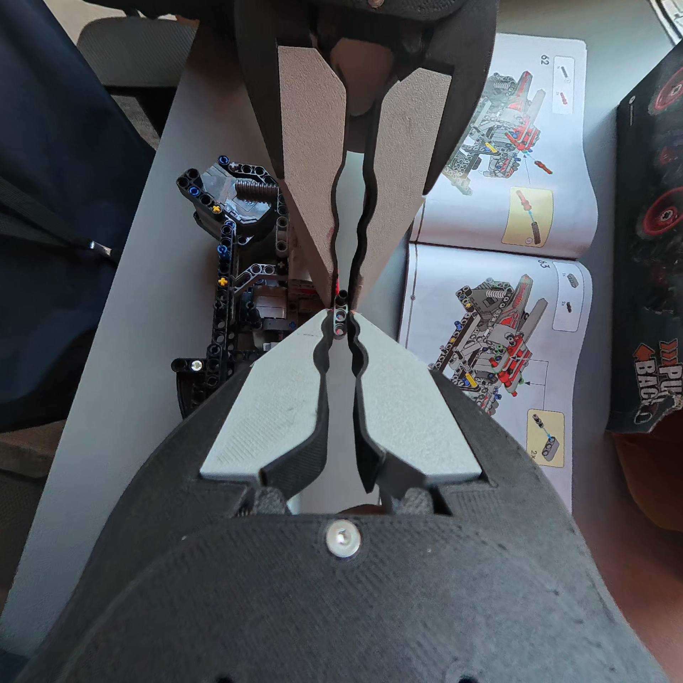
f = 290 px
Is the surface at (x=82, y=549) nearer the camera than the surface at (x=218, y=132), or is it the reverse?
=> the surface at (x=82, y=549)
Guess how far the surface at (x=190, y=295) is from the lens.
=> 22cm
Camera-to-surface at (x=36, y=491) range?
=> 28cm
At what distance from the camera does the surface at (x=540, y=55) appear?
=> 24cm
Next, the distance between the surface at (x=218, y=132) and the surface at (x=77, y=151).
=> 12cm
what is distance of the surface at (x=77, y=151) to the camera
=> 24cm
At what distance from the camera does the surface at (x=37, y=13) appear?
=> 21cm
